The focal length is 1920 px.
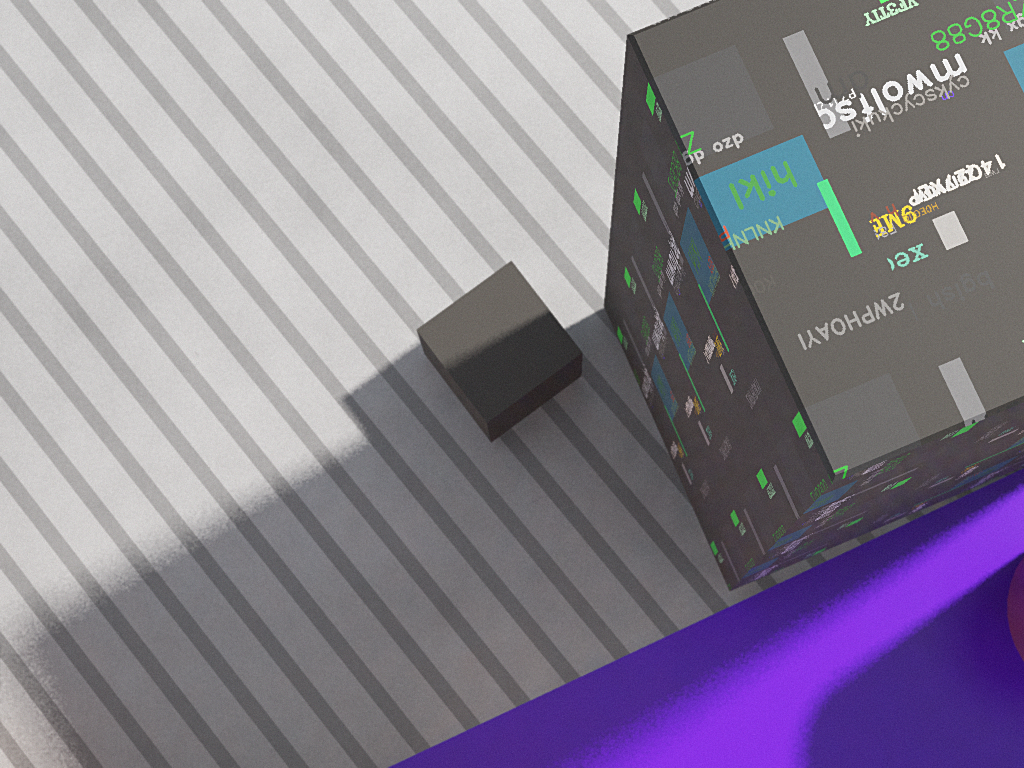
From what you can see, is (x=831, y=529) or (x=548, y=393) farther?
(x=548, y=393)

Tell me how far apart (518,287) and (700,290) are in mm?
119

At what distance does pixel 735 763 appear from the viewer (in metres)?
0.43

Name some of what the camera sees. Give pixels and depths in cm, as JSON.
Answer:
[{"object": "cube", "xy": [501, 351], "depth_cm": 42.3}]

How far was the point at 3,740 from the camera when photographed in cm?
43.5

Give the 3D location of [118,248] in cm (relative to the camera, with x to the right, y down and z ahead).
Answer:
(-9.4, -3.2, 45.7)

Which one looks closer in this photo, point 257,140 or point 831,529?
point 831,529

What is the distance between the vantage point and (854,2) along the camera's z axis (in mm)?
282

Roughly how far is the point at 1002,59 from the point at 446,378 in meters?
0.19

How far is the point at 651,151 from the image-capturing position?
30.3 cm

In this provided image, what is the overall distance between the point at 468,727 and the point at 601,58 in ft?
0.53

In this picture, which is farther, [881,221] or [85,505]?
[85,505]

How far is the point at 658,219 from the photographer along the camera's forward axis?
0.32 m

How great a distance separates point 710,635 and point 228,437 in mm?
120

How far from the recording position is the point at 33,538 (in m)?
0.44

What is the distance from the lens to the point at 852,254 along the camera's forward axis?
275 mm

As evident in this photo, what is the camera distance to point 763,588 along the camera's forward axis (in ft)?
1.44

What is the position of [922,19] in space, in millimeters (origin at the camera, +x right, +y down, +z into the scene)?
(60, -53, 281)
